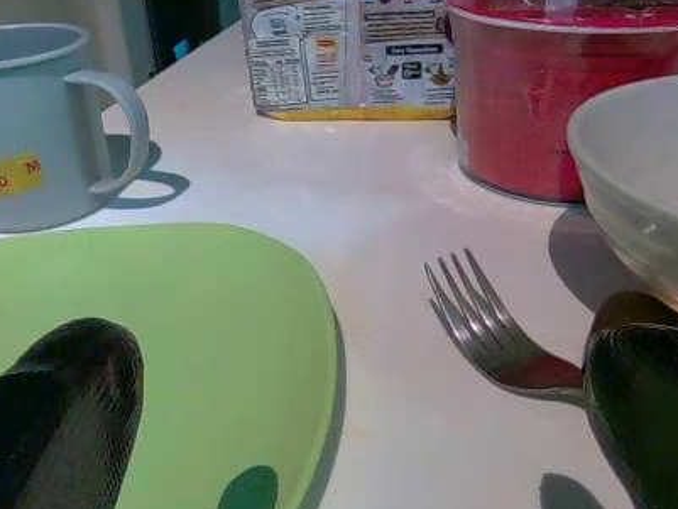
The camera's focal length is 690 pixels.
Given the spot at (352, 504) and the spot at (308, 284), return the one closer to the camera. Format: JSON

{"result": "spot at (352, 504)"}

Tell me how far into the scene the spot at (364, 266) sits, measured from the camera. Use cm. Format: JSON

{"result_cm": 27.2}

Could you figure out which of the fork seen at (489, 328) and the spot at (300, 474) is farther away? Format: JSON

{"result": "fork seen at (489, 328)"}

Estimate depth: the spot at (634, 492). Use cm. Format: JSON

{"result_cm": 9.0}

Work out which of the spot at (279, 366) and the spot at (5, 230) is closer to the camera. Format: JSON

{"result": "spot at (279, 366)"}

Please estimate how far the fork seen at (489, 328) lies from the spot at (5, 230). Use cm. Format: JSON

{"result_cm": 22.4}

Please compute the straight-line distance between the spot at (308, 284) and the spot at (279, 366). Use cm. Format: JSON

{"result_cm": 3.8}

